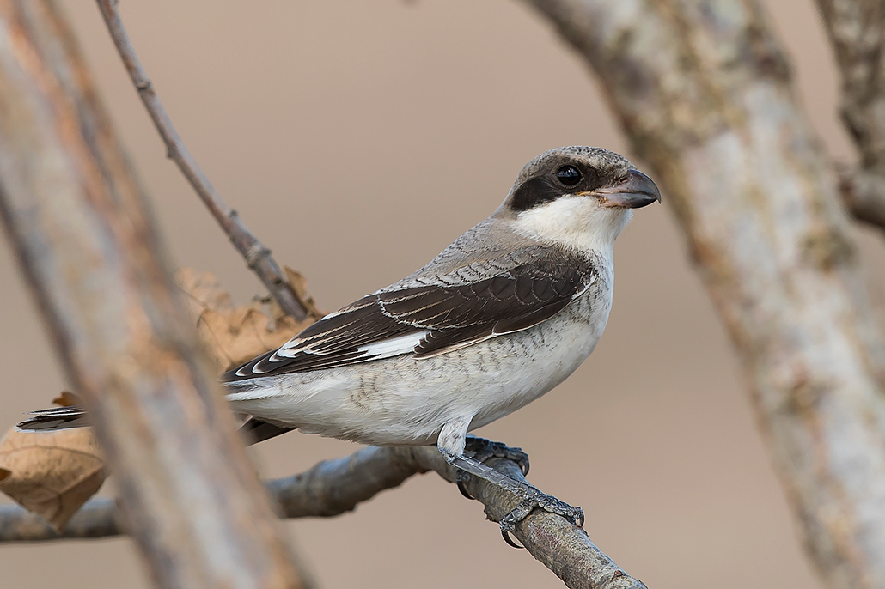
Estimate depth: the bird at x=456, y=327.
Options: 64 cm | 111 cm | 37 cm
37 cm
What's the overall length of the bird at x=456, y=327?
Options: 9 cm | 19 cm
19 cm
